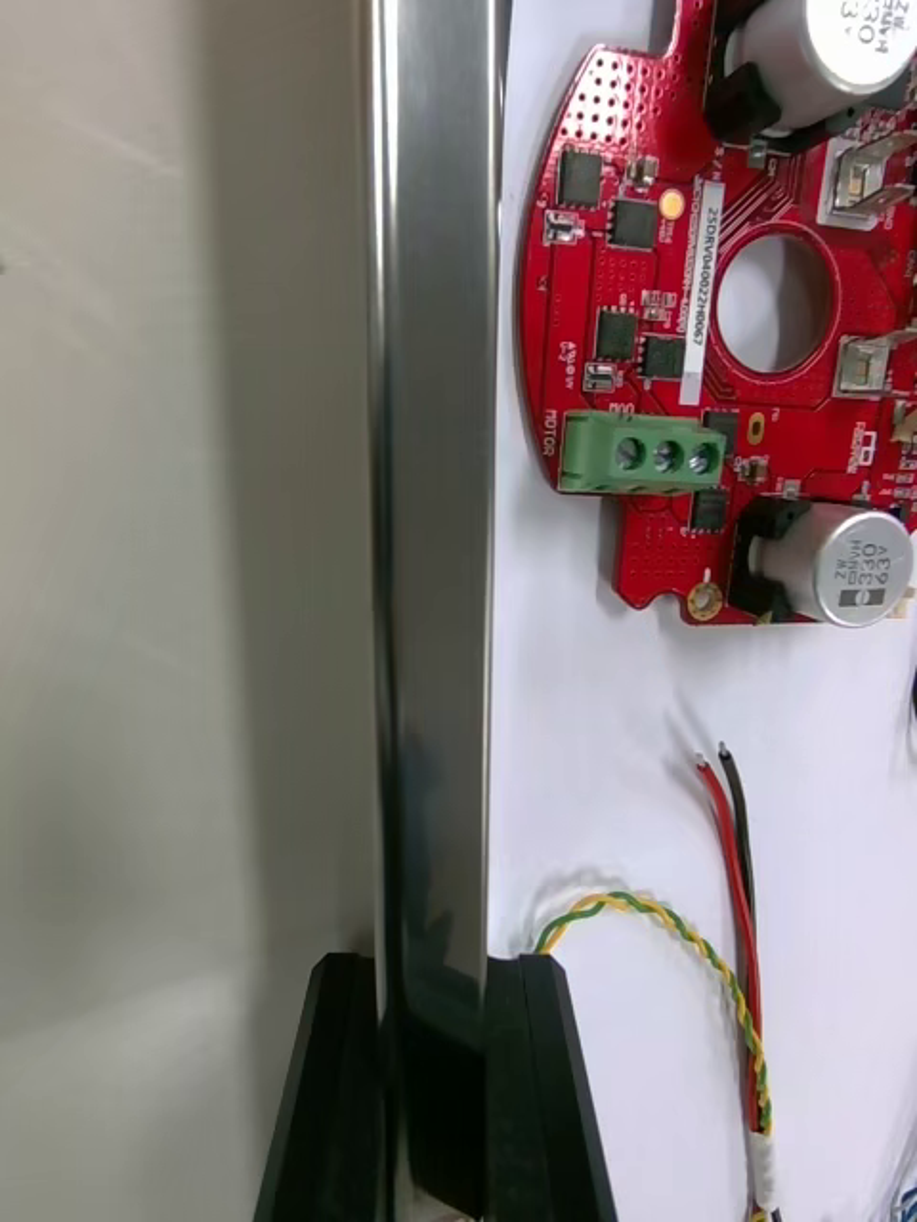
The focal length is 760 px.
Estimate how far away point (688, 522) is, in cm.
14.4
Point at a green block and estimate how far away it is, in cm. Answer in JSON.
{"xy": [593, 451], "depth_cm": 13.1}
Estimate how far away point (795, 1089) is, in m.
0.192
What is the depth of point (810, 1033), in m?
0.190
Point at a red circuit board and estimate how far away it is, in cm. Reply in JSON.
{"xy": [797, 430], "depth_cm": 14.6}
